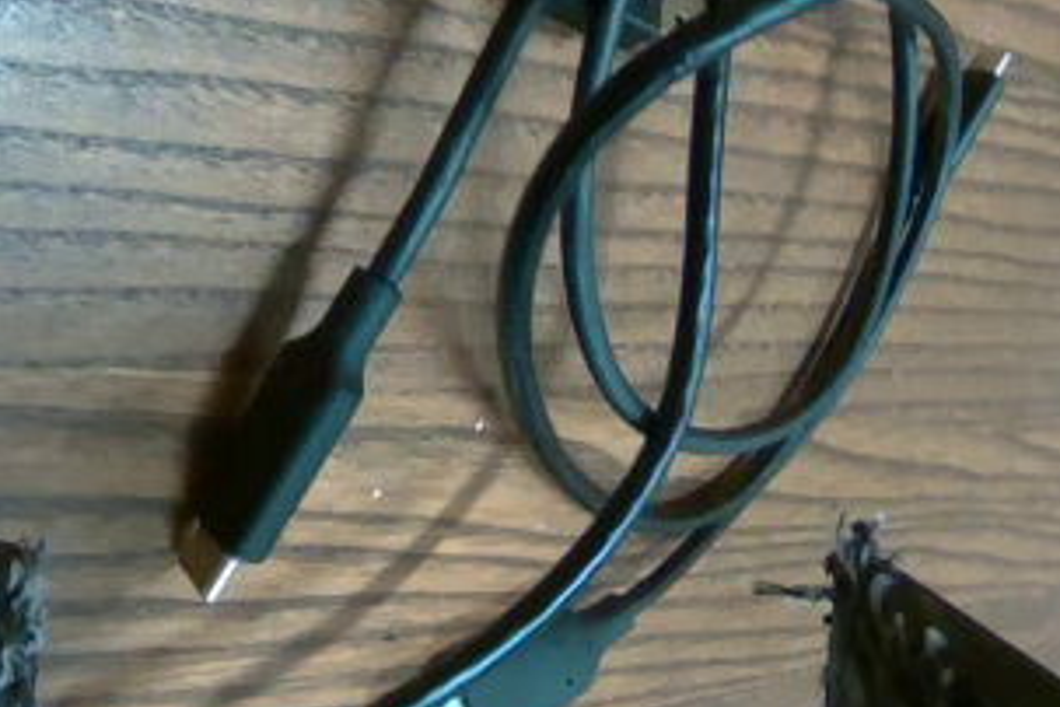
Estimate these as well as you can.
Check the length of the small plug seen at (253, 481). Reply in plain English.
I'd say 41 millimetres.
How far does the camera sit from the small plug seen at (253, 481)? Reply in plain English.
About 128 millimetres.
